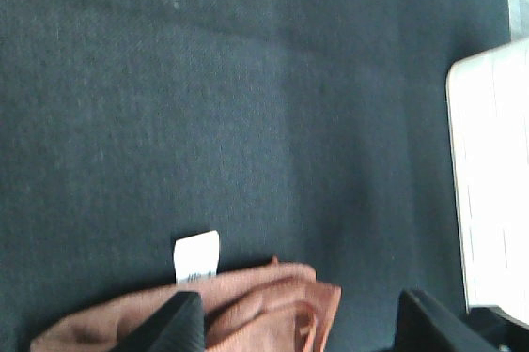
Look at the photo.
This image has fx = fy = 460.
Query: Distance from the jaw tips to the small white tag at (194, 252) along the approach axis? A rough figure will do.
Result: 0.13 m.
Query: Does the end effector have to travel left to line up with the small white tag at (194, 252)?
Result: Yep.
